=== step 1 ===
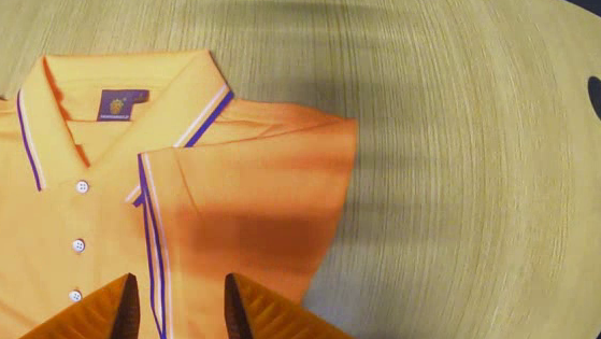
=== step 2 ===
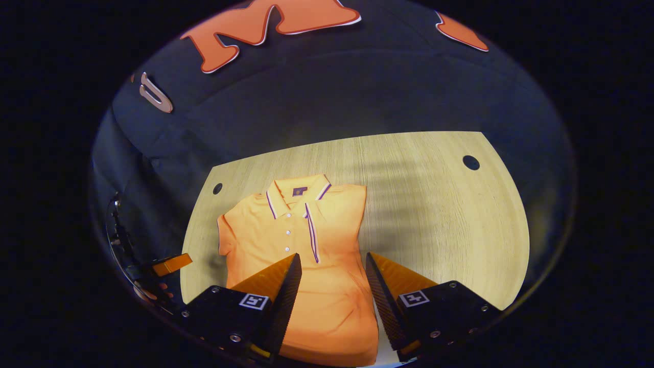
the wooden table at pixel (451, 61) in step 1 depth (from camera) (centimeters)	25.8
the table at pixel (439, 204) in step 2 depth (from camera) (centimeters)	28.9
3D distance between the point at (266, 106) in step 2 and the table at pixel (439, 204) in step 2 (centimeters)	48.9
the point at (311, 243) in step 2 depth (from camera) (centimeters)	32.1
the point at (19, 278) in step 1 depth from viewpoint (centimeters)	18.6
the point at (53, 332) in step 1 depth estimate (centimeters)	8.0
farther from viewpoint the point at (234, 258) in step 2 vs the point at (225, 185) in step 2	point at (225, 185) in step 2
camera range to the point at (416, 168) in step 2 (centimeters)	35.8
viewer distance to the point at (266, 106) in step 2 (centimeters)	35.2
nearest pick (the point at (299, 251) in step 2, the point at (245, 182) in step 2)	point at (299, 251) in step 2
